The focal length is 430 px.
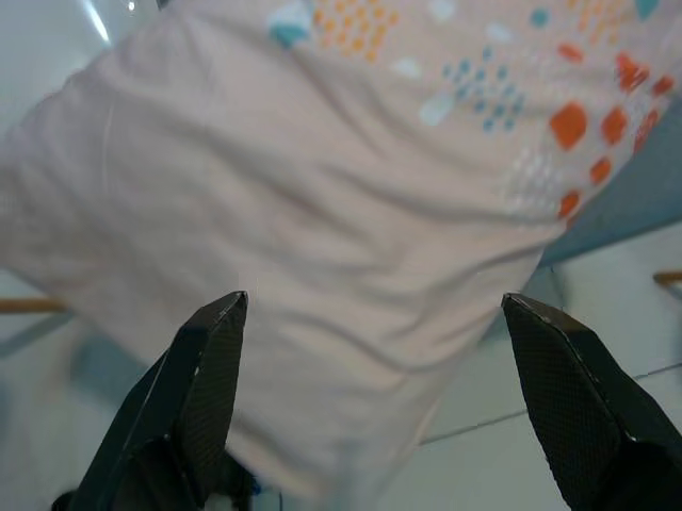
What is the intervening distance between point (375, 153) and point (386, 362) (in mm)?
107

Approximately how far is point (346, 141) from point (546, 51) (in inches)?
5.35

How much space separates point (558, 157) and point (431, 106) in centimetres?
8.6

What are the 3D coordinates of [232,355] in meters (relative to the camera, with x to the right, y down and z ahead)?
(-0.025, 0.024, 0.099)

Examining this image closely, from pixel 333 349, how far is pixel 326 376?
14 millimetres

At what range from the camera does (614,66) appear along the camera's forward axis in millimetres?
266

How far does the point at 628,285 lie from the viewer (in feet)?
2.74

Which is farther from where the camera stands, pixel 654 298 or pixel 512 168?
pixel 654 298

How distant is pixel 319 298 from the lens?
0.705 feet

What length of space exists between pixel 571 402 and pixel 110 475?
0.259ft

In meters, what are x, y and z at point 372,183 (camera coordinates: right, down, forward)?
(0.016, -0.033, 0.215)

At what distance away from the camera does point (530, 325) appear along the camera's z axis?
98 mm

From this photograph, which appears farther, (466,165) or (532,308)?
(466,165)

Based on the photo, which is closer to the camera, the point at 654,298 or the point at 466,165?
the point at 466,165

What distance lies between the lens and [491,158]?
0.23 m

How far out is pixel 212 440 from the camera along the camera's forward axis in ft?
0.27

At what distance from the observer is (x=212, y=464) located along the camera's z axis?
3.24 inches

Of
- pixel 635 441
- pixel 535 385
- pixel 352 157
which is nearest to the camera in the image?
pixel 635 441

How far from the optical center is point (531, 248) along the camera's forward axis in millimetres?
255

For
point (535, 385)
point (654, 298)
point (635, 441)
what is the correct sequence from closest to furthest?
point (635, 441), point (535, 385), point (654, 298)

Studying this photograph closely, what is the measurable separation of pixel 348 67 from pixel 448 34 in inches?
2.51

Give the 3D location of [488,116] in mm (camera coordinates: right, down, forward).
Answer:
(81, -73, 235)

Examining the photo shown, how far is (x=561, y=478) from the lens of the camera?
84 millimetres
